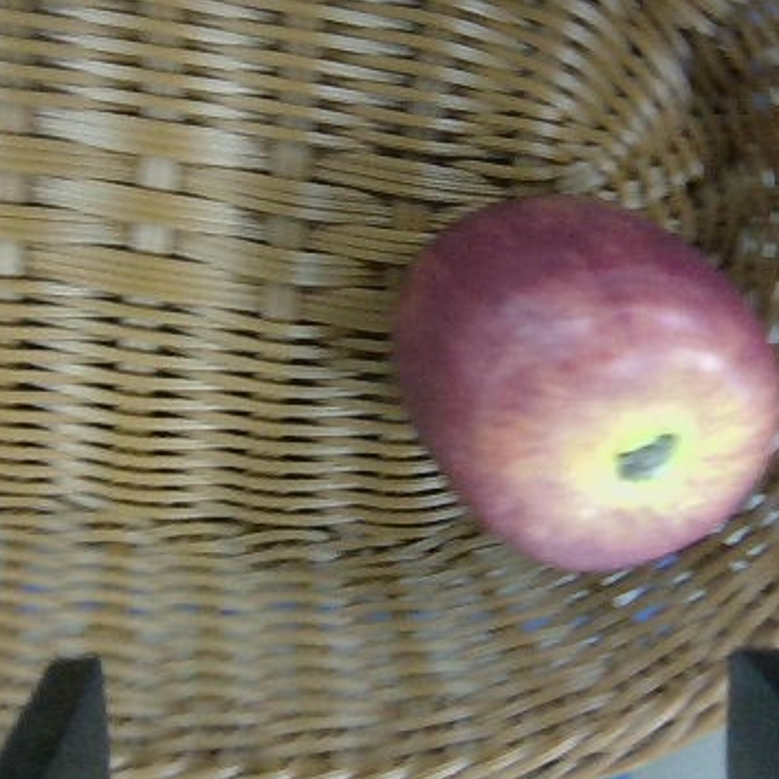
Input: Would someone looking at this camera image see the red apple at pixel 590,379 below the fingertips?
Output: No.
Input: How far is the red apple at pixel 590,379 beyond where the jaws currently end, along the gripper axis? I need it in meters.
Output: 0.045m more.
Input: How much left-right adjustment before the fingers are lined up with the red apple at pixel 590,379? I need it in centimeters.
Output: Approximately 3.8cm to the right.
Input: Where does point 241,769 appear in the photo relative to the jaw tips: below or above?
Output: In the photo, point 241,769 is below the jaw tips.
